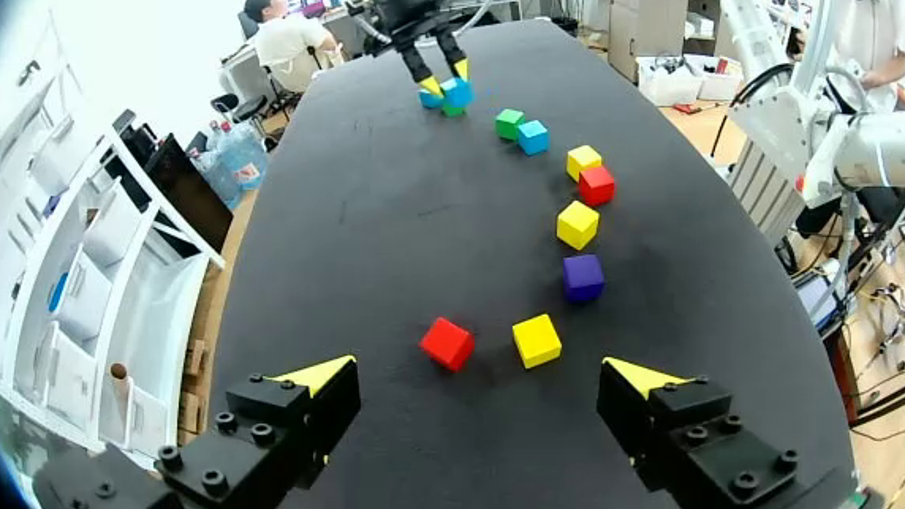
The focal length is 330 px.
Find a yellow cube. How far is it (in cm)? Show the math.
Position in the image: (537, 340)
Edge pixels: (517, 348), (556, 333)
Span in pixels = √((556 − 517)² + (348 − 333)²) = 42 px
Physical span ≈ 3.2 cm
Depth = focal length × physical span / span in pixels = 330 × 3.2 / 42 = 25.1 cm
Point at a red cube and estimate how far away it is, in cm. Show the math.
Position in the image: (446, 343)
Edge pixels: (429, 331), (467, 357)
Span in pixels = √((467 − 429)² + (357 − 331)²) = 46 px
Physical span ≈ 3.7 cm
Depth = focal length × physical span / span in pixels = 330 × 3.7 / 46 = 26.5 cm
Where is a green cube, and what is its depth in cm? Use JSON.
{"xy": [510, 119], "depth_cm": 42.6}
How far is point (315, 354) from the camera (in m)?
0.29
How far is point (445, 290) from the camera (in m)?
0.32
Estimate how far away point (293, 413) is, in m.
0.06
